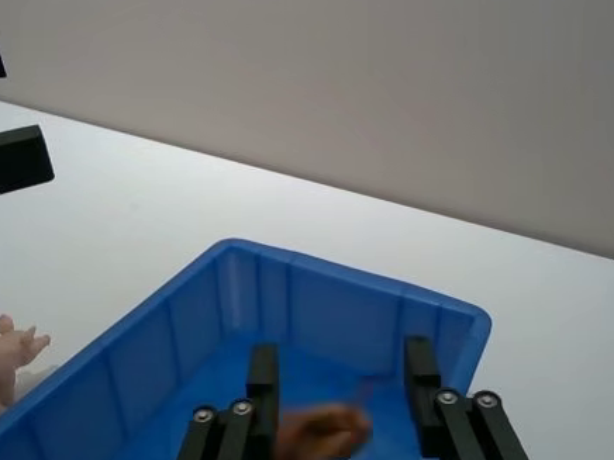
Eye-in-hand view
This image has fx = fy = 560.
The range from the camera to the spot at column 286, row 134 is 60.1cm.
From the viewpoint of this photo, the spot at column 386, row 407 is 33.6cm away.
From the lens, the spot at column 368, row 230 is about 51.4cm away.
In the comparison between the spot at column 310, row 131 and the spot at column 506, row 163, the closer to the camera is the spot at column 506, row 163.
